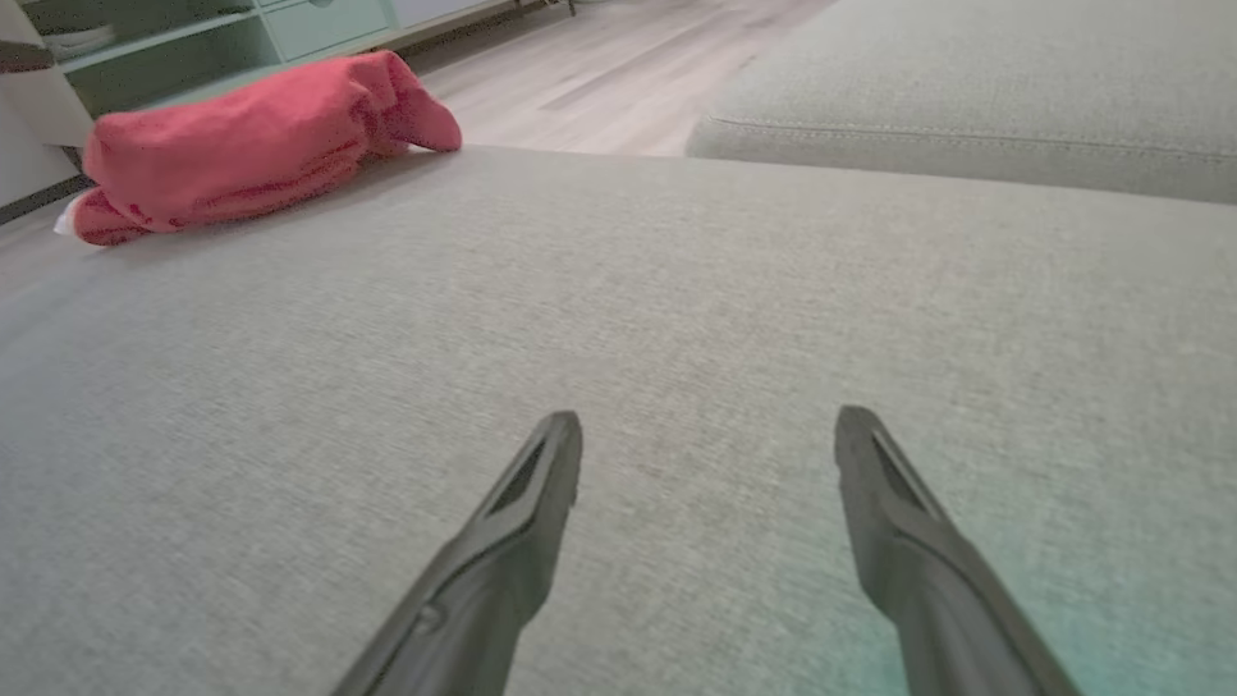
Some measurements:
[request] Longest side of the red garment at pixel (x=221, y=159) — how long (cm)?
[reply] 18.3
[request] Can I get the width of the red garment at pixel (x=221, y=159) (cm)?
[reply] 6.3
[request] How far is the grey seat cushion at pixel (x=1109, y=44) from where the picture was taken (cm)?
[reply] 43.3
